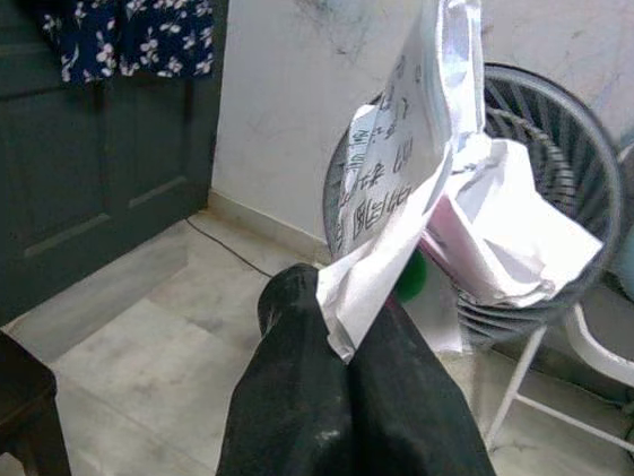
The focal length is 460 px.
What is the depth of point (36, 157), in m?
0.914
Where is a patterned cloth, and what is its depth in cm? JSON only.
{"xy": [100, 39], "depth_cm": 85.5}
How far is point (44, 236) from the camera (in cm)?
100.8
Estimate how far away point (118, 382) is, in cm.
95.3
